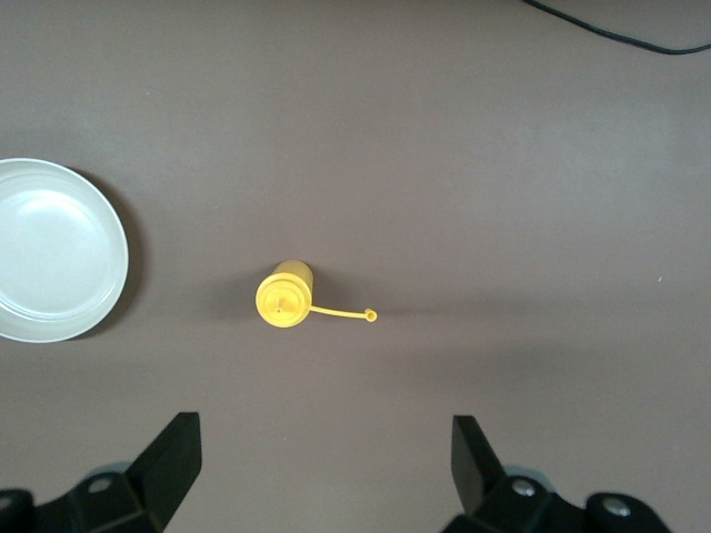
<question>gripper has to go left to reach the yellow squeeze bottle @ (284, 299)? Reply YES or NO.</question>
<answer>YES.</answer>
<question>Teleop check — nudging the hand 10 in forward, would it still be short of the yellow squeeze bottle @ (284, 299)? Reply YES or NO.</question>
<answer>NO.</answer>
